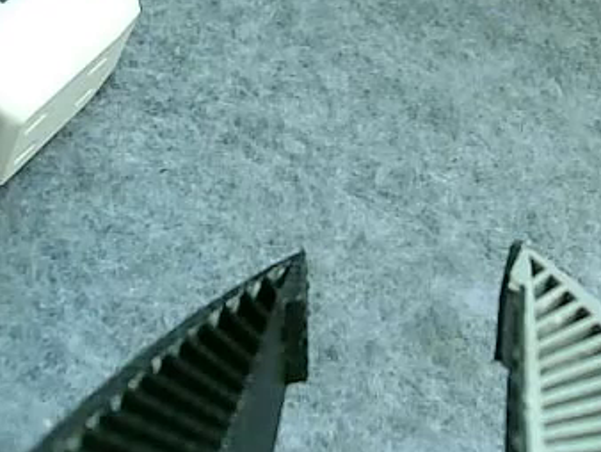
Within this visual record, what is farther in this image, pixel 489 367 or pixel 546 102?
pixel 546 102

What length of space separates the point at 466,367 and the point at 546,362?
100 mm

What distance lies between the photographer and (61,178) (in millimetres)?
186

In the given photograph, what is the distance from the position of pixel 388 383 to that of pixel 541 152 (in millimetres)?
82

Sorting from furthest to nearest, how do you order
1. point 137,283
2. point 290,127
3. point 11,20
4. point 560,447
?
point 290,127 → point 137,283 → point 11,20 → point 560,447

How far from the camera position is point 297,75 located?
211mm

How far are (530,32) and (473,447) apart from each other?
0.409 feet

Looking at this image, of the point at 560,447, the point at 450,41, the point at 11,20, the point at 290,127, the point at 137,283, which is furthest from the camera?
the point at 450,41

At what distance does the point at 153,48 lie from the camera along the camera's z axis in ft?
0.67

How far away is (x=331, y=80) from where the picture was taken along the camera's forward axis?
21.4 centimetres

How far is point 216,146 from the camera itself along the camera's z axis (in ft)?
0.65

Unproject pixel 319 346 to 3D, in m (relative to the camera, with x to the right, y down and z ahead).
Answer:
(0.004, 0.027, 0.188)

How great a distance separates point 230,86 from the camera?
20.5 centimetres

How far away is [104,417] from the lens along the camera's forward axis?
0.305 feet

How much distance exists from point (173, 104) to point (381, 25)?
0.07 meters

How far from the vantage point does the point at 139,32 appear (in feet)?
0.67

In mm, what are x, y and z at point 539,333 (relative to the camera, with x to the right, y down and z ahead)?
(31, 14, 102)

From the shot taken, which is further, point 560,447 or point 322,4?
point 322,4

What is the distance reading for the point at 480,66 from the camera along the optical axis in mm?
229

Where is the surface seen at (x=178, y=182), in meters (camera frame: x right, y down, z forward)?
(-0.029, -0.010, 0.193)

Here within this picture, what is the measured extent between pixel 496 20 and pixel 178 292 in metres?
0.13

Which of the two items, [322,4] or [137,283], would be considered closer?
[137,283]
